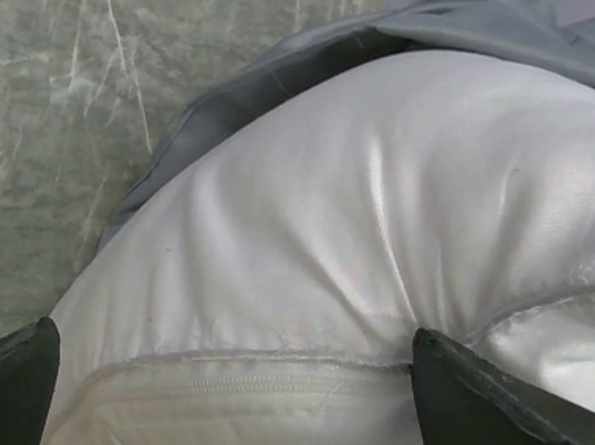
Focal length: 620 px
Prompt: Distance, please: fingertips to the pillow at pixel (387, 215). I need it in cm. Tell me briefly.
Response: approx 4.8 cm

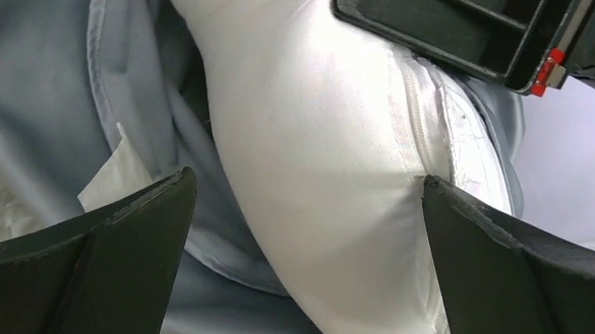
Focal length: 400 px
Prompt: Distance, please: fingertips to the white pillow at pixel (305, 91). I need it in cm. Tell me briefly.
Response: approx 3.3 cm

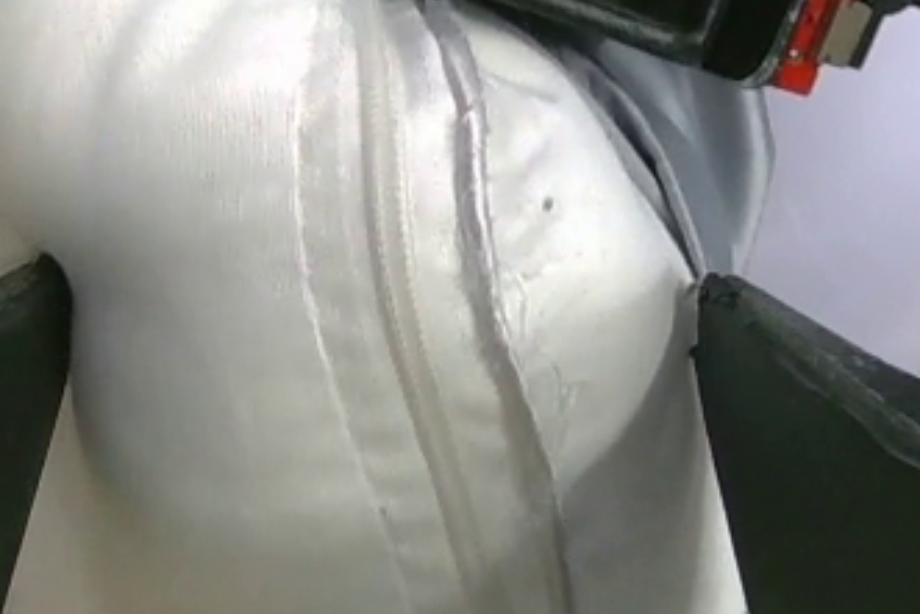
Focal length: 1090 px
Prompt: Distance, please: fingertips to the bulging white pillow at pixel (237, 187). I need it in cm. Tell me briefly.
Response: approx 4.0 cm

